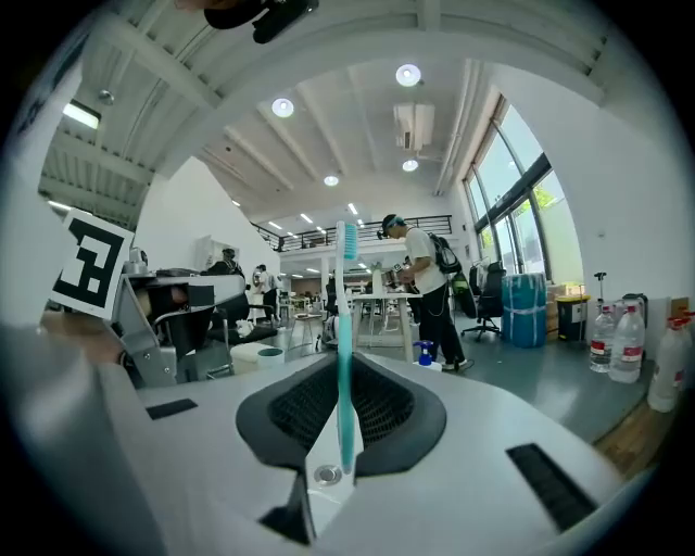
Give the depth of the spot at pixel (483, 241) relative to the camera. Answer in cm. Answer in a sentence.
Along the camera's viewing axis, the spot at pixel (483, 241) is 388.9 cm out.
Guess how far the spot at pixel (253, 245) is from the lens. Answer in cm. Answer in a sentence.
The estimated depth of the spot at pixel (253, 245) from the camera is 403.5 cm.
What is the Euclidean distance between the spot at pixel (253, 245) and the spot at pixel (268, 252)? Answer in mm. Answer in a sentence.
Measured in 3D, the distance from the spot at pixel (253, 245) to the spot at pixel (268, 252) is 671 mm.
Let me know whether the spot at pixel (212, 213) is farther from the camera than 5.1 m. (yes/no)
no
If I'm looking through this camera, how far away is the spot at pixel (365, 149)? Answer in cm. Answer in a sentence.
The distance between the lens and the spot at pixel (365, 149) is 503.8 cm.
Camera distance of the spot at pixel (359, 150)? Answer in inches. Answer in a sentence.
Along the camera's viewing axis, the spot at pixel (359, 150) is 200.8 in out.
